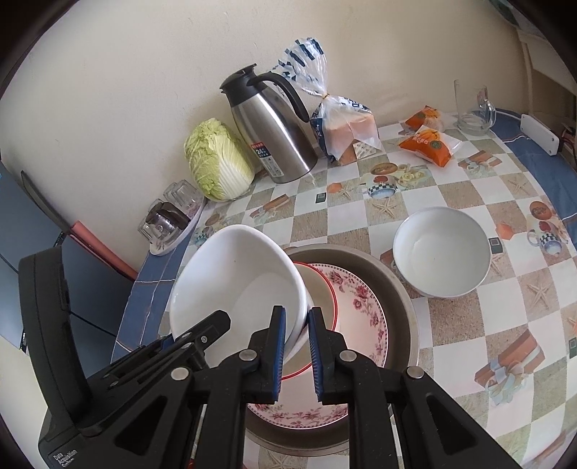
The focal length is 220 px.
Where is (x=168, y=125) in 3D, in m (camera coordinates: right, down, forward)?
(-0.371, -0.387, 0.509)

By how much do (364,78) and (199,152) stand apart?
0.416 metres

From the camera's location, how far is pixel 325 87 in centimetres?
32.2

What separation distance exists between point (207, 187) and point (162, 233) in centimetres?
23.2

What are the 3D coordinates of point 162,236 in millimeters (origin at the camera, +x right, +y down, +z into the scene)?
(-400, -55, 598)

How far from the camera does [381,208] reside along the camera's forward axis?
1.064 feet

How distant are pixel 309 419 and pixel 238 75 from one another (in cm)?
52.9

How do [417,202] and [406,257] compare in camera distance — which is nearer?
[406,257]

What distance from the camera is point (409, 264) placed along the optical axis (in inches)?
8.92

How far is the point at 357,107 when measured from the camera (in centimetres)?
34.3

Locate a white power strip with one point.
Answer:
(539, 134)

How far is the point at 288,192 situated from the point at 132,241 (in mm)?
1107

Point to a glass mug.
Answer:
(472,115)

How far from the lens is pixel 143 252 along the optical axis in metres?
1.148

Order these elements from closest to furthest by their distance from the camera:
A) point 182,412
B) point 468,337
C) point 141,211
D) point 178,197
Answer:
point 182,412, point 468,337, point 178,197, point 141,211

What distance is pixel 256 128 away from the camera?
394 millimetres

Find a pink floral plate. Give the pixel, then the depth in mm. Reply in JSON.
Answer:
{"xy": [364, 303], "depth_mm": 210}

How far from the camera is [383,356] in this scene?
0.538 ft

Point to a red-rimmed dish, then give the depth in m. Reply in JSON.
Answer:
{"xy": [321, 289], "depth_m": 0.185}

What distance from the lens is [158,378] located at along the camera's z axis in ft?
0.263

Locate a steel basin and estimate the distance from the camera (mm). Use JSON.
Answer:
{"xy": [397, 289], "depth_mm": 188}

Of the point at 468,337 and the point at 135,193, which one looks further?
the point at 135,193
